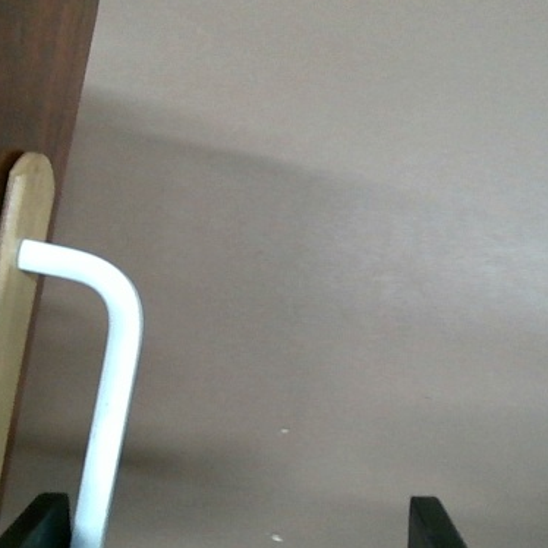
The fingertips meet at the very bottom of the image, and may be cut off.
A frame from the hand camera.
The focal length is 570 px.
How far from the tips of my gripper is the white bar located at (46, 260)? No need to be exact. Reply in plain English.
The separation between the fingertips and the white bar located at (46, 260) measures 9 centimeters.

